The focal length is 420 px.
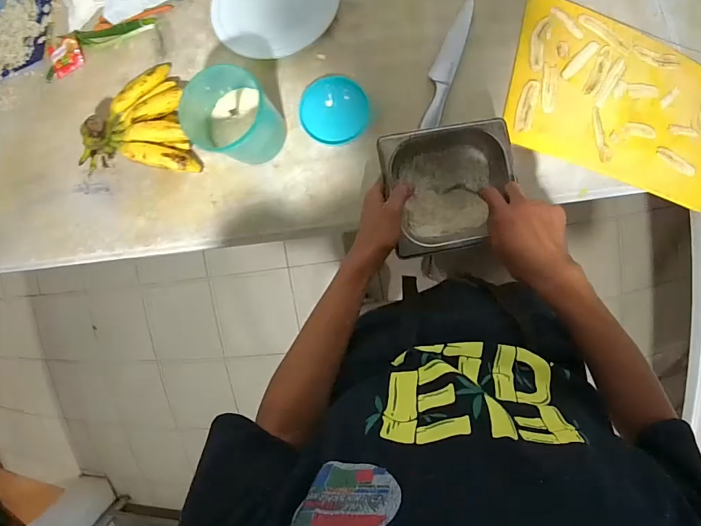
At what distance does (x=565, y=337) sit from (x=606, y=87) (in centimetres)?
45.3

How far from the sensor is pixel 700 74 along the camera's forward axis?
54.4cm

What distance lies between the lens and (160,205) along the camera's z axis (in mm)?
684

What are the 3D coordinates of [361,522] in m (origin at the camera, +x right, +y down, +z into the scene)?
(0.004, 0.159, 0.222)

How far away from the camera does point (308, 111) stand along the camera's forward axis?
64.0 cm

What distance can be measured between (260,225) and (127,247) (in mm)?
257

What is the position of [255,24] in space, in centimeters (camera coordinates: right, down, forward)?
(-16.1, -38.2, 59.8)

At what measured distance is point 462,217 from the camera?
60.2cm

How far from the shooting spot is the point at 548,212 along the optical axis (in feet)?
1.468

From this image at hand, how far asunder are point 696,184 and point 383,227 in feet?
2.018

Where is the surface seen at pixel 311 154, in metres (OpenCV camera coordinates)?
(-0.063, -0.171, 0.653)

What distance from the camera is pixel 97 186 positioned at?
67.9 cm

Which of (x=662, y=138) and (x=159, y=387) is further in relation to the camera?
(x=159, y=387)

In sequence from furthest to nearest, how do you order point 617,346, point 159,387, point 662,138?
point 159,387, point 662,138, point 617,346

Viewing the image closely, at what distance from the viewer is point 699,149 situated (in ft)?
1.868

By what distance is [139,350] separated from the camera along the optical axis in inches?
55.66

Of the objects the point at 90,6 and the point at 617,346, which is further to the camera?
the point at 90,6

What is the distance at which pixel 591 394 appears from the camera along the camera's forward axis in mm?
366

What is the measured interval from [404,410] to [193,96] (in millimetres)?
450

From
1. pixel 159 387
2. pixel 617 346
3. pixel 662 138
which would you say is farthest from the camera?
pixel 159 387

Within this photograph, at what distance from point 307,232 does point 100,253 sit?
0.397 meters

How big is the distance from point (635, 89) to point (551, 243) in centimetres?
41.5
